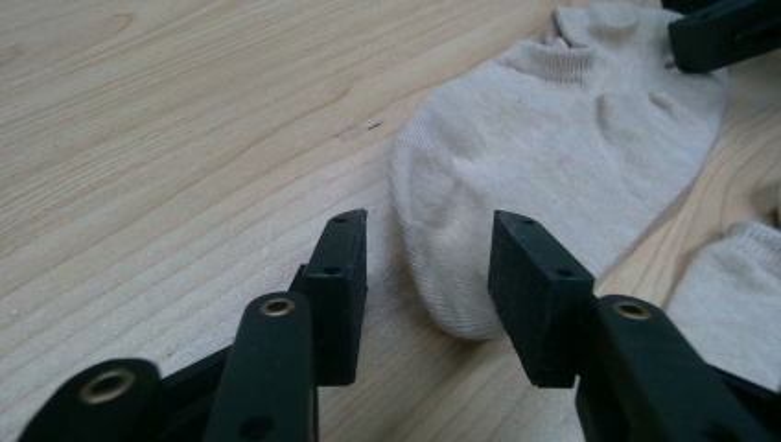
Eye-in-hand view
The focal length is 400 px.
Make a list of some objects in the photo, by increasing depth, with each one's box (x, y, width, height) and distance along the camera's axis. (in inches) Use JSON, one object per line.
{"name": "beige sock", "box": [669, 223, 112, 167], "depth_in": 4.6}
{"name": "beige sock", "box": [390, 2, 338, 337], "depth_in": 5.8}

